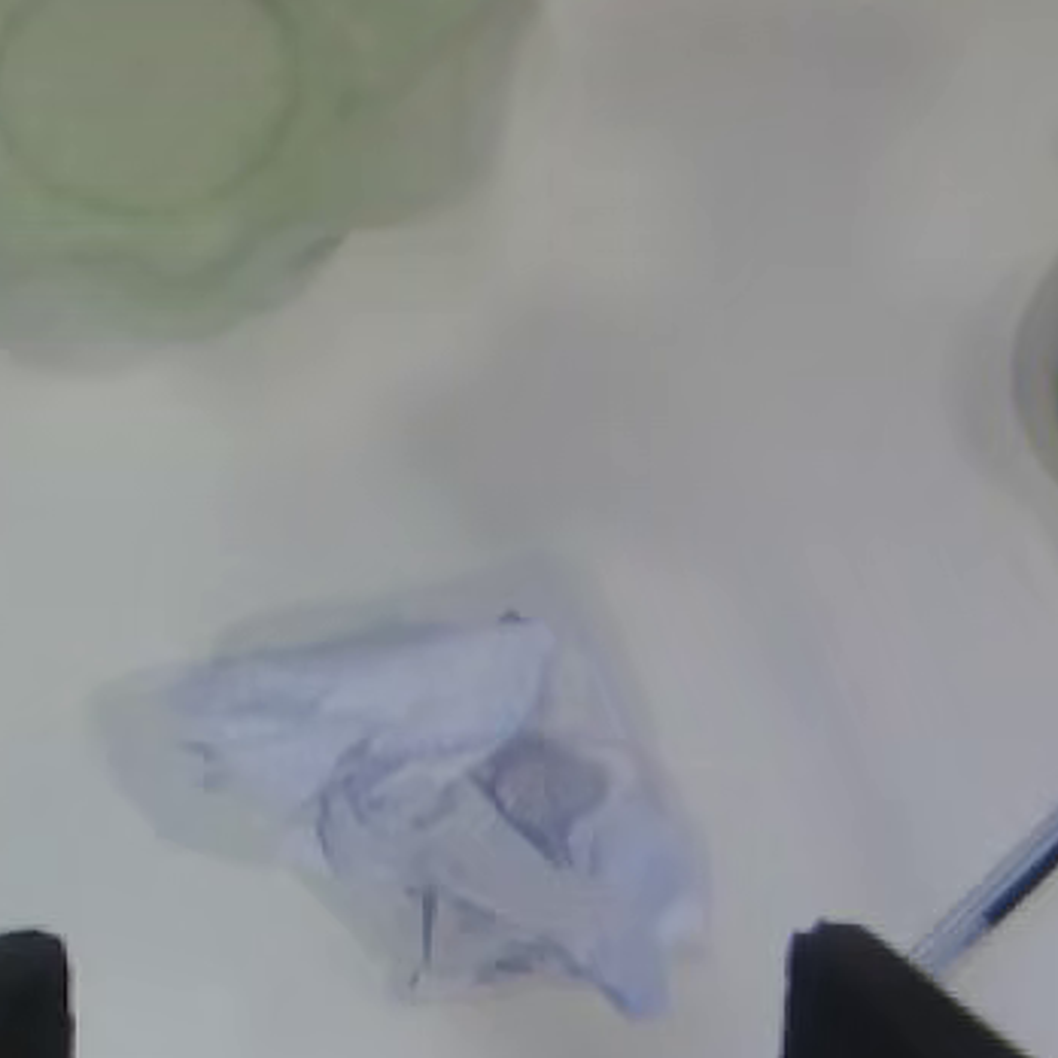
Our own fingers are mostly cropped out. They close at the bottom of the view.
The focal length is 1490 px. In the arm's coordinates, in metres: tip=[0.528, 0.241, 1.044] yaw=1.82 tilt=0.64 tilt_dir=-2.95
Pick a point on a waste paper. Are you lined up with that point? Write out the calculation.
Waste paper: at (430, 816)
Going straight down, the gripper lands at: (364, 1044)
Gap right in the picture ≈ 0.013 m
Gap up in the picture ≈ 0.049 m
Picture right, in the arm's axes = (cos(yaw), sin(yaw)) = (cos(1.82), sin(1.82)) = (-0.247, 0.969)
Picture up, in the arm's axes = (-sin(yaw), cos(yaw)) = (-0.969, -0.247)
Move = gap right × picture right + gap up × picture up = 0.013 × (-0.247, 0.969) + 0.049 × (-0.969, -0.247) = (-0.051, 0.000) m
Target = tip + move = (0.528, 0.241) + (-0.051, 0.000) = (0.477, 0.241) m
Distance to move = √((-0.051)² + 0.000²) = 0.051 m
Lined up (within 0.02 m)? 0.051 ≥ 0.02, so no
